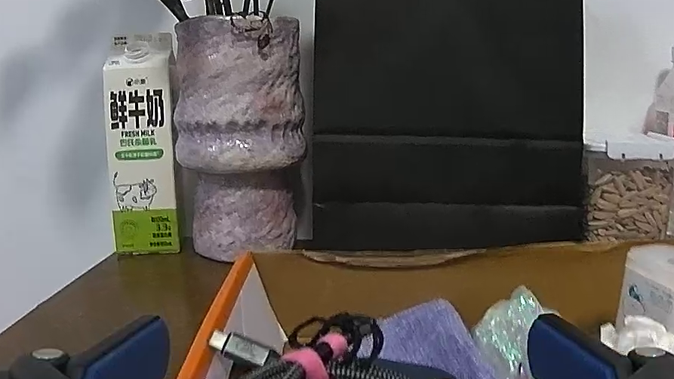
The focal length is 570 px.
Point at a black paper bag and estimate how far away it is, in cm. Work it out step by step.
Location: (449, 86)
Endpoints: (315, 47), (583, 47)
Size in the image = 583 − 315 = 268 px
Actual size ≈ 24.9 cm
Distance = focal length × actual size / size in the image = 570 × 24.9 / 268 = 53.0 cm
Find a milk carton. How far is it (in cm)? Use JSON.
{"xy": [140, 149], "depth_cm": 55.7}
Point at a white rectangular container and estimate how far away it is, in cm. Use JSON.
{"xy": [673, 294], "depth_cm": 26.1}
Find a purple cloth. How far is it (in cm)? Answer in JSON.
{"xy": [429, 340], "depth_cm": 32.7}
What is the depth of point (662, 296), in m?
0.27
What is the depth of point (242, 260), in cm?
34.2
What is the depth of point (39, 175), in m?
0.68
